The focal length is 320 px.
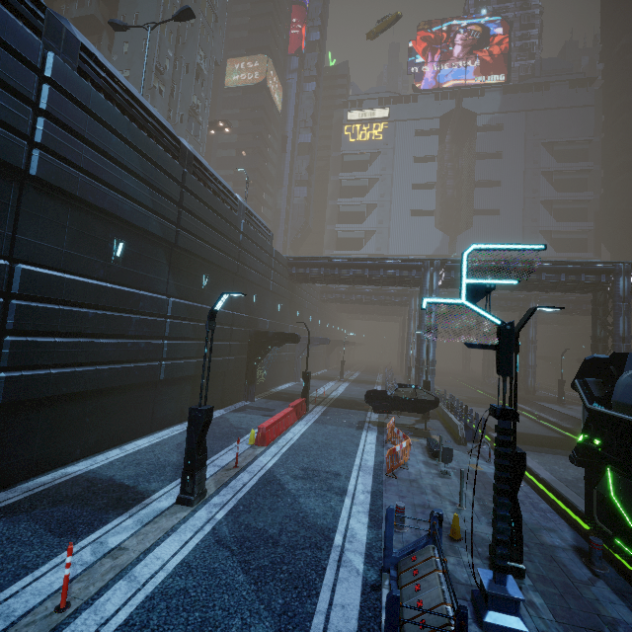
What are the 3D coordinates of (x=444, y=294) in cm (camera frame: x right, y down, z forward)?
(1648, -271, 4041)

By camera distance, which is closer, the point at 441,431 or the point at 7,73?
the point at 7,73

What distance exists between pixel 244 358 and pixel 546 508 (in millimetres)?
17244

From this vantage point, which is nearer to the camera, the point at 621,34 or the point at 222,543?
the point at 222,543

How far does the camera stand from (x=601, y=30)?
67.8 meters

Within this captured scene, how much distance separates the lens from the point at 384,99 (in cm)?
7150

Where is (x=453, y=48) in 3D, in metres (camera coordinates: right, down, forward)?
(29.94, -58.06, 68.69)

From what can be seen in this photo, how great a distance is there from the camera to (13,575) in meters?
5.58

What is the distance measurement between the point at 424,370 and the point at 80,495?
76.8 ft

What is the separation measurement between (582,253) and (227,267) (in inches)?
2749

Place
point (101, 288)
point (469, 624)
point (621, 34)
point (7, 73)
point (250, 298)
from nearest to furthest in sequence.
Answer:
point (469, 624) < point (7, 73) < point (101, 288) < point (250, 298) < point (621, 34)

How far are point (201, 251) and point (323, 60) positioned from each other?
8171cm

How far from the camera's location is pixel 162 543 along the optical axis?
22.1ft

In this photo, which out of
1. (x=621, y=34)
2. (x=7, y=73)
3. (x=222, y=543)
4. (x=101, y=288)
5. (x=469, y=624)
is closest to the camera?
(x=469, y=624)

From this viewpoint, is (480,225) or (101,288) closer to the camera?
(101,288)

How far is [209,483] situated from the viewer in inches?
374

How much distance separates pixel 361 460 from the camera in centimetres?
1236

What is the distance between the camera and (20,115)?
8.05 m

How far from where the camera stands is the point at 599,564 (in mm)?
6973

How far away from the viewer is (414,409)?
16719mm

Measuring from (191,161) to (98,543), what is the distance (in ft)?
50.3

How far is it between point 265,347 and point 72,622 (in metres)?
17.3

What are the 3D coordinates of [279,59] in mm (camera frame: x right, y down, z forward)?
(-7393, -52559, 64812)
